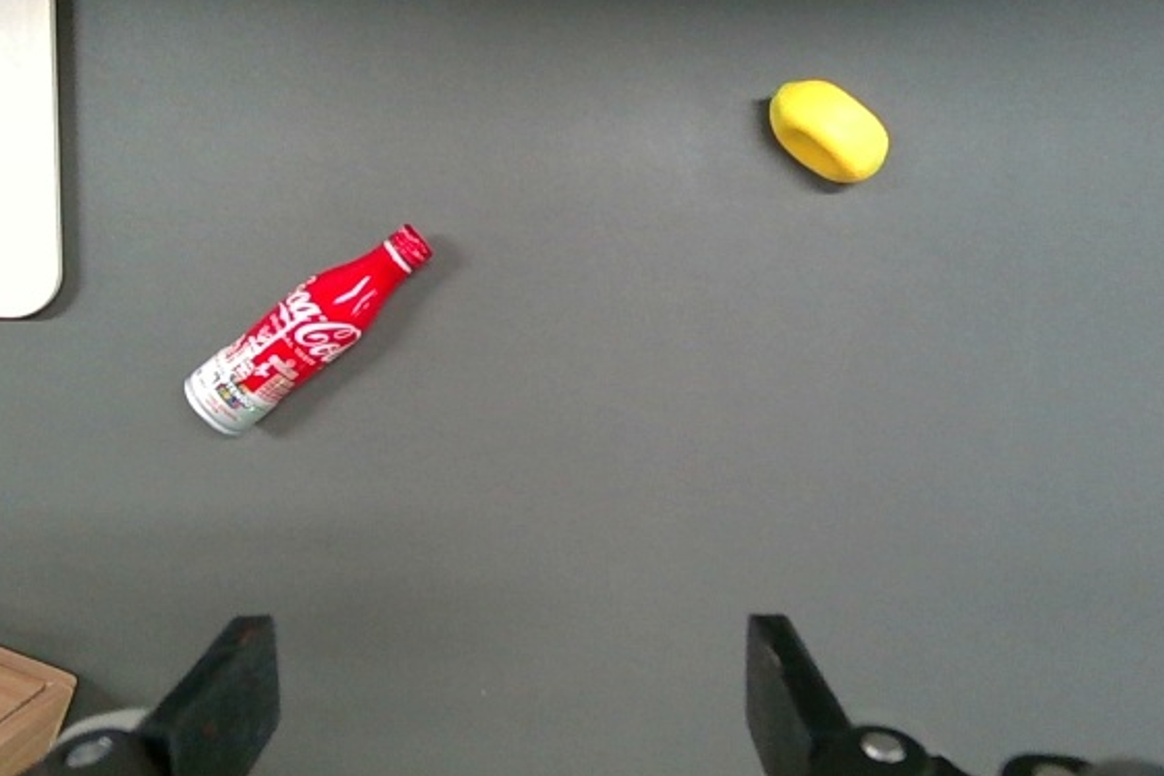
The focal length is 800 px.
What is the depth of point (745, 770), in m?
0.60
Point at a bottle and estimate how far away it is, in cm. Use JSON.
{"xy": [328, 312], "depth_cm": 52.2}
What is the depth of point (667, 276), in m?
0.57
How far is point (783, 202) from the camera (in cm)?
56.9
